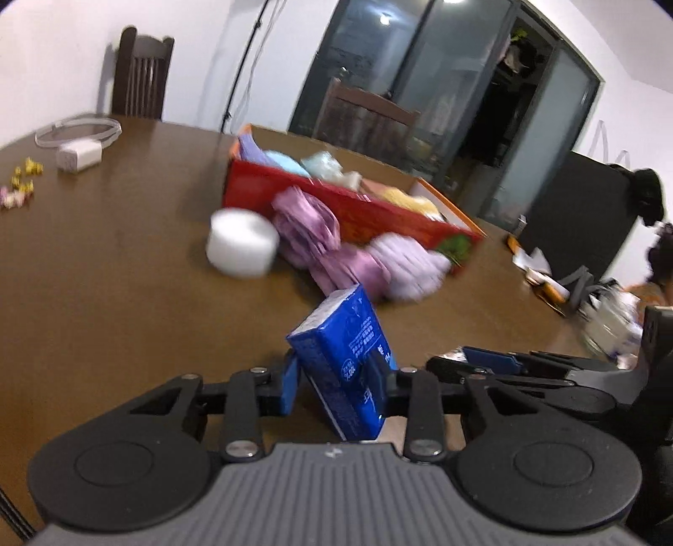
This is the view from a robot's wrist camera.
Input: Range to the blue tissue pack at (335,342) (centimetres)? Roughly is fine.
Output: The depth is 13 centimetres.
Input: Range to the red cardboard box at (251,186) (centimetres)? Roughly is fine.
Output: The depth is 29 centimetres.
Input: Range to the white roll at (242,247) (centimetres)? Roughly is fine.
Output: The depth is 24 centimetres.
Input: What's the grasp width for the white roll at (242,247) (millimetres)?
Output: It measures about 58 millimetres.
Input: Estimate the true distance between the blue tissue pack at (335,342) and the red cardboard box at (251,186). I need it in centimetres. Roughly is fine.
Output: It's about 21 centimetres.
